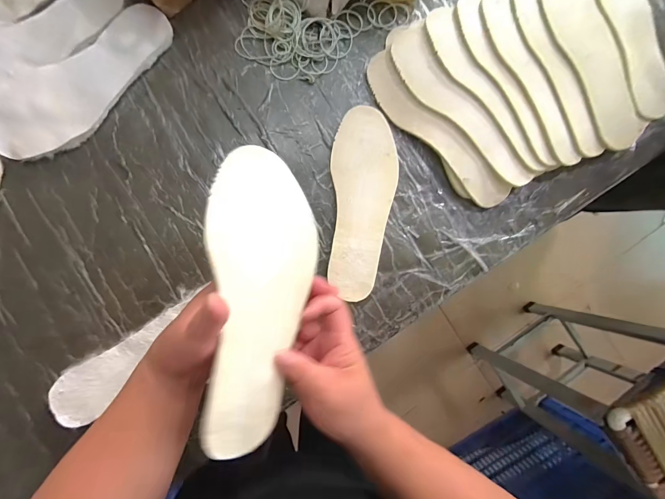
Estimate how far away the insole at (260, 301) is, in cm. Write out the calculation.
Edges: (258, 145), (250, 453)
True size ≈ 25.9 cm
Size in the image = sqrt((258 - 250)^2 + (453 - 145)^2) = 308 px
Focal length ≈ 320 px
Depth = focal length * true size / size in the image = 320 * 25.9 / 308 = 26.9 cm
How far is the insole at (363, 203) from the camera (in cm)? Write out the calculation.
Edges: (365, 105), (361, 301)
True size ≈ 26.1 cm
Size in the image = sqrt((365 - 361)^2 + (301 - 105)^2) = 196 px
Depth = focal length * true size / size in the image = 320 * 26.1 / 196 = 42.6 cm
